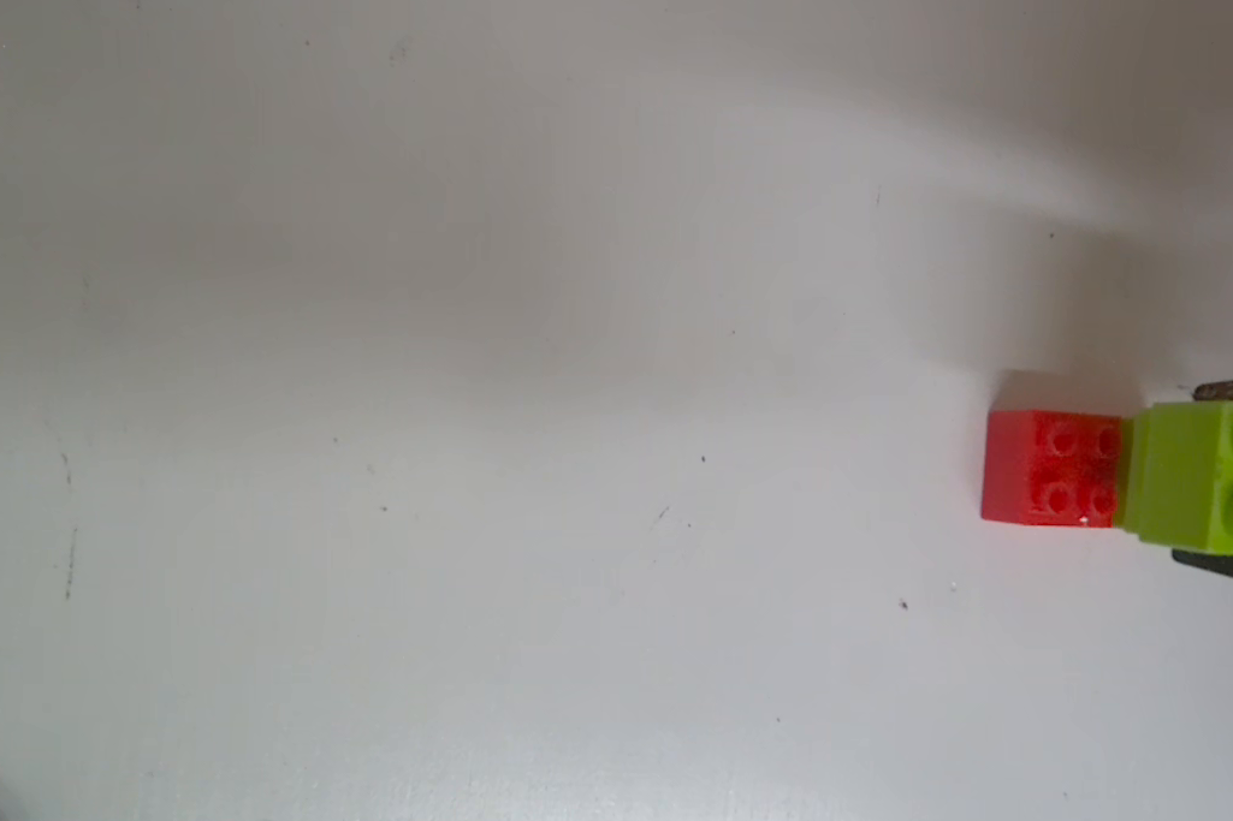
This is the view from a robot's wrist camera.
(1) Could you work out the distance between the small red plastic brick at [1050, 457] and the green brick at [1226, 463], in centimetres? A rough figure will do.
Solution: roughly 4 cm
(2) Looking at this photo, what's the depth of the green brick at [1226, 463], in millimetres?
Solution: I'd say 207 mm.
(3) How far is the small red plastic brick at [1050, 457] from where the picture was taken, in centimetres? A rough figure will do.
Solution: It's 24 cm away.
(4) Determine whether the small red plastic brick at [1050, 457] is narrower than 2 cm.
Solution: No.
